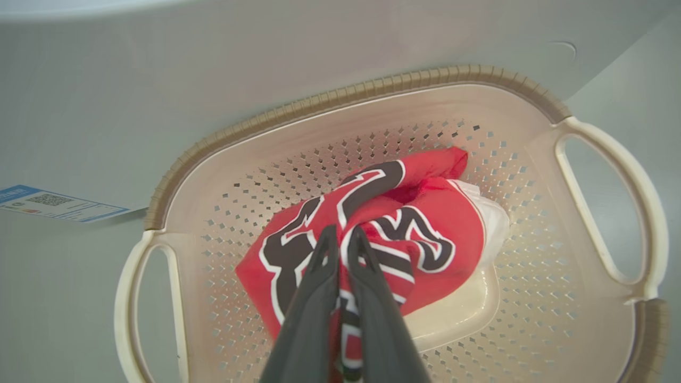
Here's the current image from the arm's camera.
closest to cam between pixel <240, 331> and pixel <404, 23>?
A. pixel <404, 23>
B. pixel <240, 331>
A
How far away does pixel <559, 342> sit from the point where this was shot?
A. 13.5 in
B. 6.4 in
B
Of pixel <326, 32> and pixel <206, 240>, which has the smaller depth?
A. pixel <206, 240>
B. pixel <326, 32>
B
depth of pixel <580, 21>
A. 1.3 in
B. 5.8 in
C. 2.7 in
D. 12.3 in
B
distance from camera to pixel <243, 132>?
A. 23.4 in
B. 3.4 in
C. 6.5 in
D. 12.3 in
C
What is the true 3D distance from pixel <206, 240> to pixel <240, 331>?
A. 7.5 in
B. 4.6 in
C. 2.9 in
C
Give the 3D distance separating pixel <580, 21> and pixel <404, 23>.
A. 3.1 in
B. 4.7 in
B
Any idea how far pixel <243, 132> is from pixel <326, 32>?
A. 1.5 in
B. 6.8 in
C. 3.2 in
C
